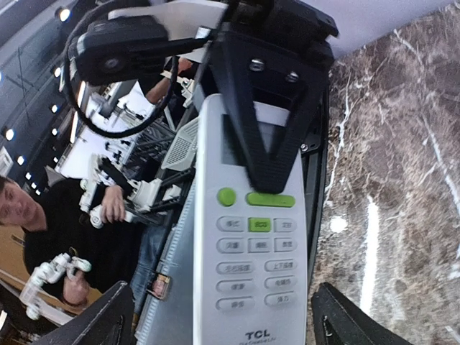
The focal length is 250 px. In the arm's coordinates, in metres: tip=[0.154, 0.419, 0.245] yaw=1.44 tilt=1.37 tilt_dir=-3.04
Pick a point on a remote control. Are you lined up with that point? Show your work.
Remote control: at (249, 256)
Spot straight below the gripper: (224, 298)
Offset right in the image ≈ 0.011 m
Offset up in the image ≈ 0.019 m
Image right, in the arm's axes = (cos(yaw), sin(yaw)) = (cos(1.44), sin(1.44)) = (0.130, 0.991)
Image up, in the arm's axes = (-sin(yaw), cos(yaw)) = (-0.991, 0.130)
Move = offset right × image right + offset up × image up = 0.011 × (0.130, 0.991) + 0.019 × (-0.991, 0.130) = (-0.017, 0.013) m
New position = tip + move = (0.154, 0.419) + (-0.017, 0.013) = (0.137, 0.432) m
Length of the move = √((-0.017)² + 0.013²) = 0.021 m
Lined up (within 0.02 m)? 0.021 ≥ 0.02, so no
